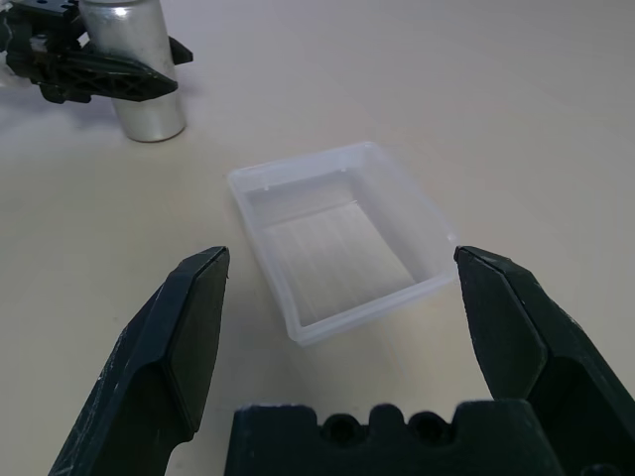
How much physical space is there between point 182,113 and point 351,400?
278 mm

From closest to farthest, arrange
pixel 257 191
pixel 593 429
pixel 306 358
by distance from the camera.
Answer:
pixel 593 429
pixel 306 358
pixel 257 191

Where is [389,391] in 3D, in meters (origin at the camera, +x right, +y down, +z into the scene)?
(0.040, 0.080, 0.201)

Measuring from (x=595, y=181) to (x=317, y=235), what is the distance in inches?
9.83

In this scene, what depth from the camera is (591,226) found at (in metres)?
0.29

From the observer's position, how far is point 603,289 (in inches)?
9.96

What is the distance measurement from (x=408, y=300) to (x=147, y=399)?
0.19 m

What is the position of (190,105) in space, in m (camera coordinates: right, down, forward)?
(-0.118, -0.127, 0.382)

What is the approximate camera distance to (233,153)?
333mm

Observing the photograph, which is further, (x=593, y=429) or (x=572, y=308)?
(x=572, y=308)

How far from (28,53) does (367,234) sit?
0.27m

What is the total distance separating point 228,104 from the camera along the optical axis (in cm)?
38.8

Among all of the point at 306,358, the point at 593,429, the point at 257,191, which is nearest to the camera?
the point at 593,429

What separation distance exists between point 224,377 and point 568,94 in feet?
1.55

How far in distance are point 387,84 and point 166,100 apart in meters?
0.24

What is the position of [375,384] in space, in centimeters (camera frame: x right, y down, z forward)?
(3.4, 7.7, 20.3)

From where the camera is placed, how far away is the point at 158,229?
10.59 inches

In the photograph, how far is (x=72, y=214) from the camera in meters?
0.28

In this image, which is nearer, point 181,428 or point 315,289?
point 181,428

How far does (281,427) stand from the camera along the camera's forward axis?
60 mm

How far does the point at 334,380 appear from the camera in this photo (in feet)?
0.67

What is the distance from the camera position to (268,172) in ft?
0.95

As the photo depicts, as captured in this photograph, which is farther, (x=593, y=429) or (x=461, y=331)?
(x=461, y=331)
